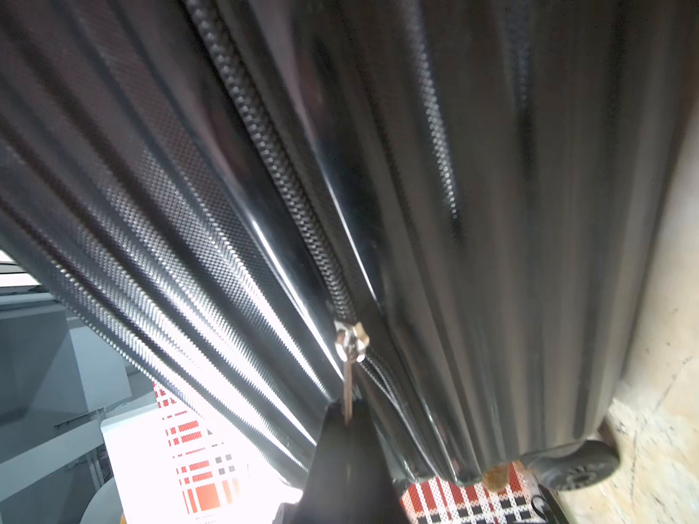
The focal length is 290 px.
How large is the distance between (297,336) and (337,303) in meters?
0.021

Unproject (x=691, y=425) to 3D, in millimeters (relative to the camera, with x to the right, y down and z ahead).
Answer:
(143, 63, 126)

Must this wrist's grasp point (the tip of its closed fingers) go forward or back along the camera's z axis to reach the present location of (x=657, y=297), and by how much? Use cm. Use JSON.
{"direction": "forward", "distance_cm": 2.1}

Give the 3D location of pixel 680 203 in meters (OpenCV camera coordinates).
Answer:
(0.096, -0.016, 0.087)

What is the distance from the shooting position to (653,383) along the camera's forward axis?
139 mm

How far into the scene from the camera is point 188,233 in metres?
0.082

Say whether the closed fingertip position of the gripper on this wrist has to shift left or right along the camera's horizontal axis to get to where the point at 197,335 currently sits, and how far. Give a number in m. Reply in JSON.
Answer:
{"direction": "left", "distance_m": 0.051}

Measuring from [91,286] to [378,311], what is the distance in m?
0.090

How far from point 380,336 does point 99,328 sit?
0.310 ft

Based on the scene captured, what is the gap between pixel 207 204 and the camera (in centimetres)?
7.8

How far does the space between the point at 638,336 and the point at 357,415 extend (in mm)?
140

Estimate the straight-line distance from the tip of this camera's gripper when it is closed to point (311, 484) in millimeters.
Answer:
31

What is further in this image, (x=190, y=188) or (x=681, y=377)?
(x=681, y=377)

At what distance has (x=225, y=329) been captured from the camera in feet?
0.331

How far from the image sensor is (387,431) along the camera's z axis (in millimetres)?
140

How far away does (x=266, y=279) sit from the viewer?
0.092 metres

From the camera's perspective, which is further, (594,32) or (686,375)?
(686,375)

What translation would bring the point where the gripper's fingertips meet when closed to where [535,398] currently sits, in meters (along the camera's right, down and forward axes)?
(0.090, 0.010, 0.046)

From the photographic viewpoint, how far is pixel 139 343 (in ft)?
0.329

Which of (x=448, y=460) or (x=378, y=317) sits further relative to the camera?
(x=448, y=460)

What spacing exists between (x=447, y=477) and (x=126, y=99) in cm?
19.9

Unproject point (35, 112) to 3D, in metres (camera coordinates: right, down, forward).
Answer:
(-0.068, -0.030, 0.061)

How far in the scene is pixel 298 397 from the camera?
0.122 metres

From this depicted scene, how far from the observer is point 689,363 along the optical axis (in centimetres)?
11.4

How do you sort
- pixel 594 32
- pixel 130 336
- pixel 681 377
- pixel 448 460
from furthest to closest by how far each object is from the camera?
pixel 448 460
pixel 681 377
pixel 130 336
pixel 594 32

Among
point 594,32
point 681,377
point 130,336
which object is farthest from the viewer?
point 681,377

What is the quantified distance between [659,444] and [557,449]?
0.044 m
